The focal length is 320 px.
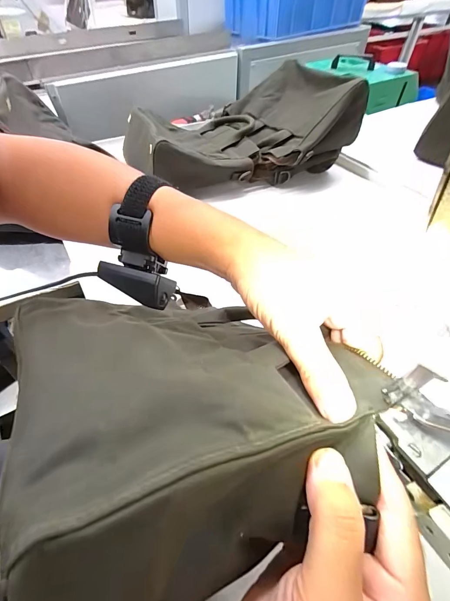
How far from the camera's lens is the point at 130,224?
237 millimetres

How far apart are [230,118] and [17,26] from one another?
1.596 m

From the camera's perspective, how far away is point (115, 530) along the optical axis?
0.380 ft

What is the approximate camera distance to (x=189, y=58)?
104.6cm

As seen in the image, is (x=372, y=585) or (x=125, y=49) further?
(x=125, y=49)

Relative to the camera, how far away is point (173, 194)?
240mm

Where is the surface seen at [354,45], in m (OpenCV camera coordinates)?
(0.535, -1.092, 1.350)

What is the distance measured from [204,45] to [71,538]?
143.6cm

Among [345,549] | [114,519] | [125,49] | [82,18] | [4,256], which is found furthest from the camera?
[82,18]

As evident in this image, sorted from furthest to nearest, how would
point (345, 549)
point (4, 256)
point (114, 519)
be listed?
1. point (4, 256)
2. point (345, 549)
3. point (114, 519)

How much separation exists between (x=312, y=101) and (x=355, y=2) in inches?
50.06

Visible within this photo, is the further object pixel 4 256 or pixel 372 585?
pixel 4 256

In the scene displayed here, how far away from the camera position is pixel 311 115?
1.988 ft

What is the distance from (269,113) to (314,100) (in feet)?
0.326

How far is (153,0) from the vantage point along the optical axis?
1.785 meters

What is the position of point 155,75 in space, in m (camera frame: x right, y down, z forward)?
(-0.242, -0.755, 1.001)

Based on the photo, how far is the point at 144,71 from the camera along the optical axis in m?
1.005

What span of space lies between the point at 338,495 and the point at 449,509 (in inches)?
2.41

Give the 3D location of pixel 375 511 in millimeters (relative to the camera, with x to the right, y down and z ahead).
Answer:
(71, 102, 168)

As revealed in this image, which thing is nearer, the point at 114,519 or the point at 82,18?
the point at 114,519

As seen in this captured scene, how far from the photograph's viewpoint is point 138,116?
0.596 m

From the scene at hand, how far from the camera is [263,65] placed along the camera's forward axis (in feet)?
3.915

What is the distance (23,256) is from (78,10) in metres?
1.868
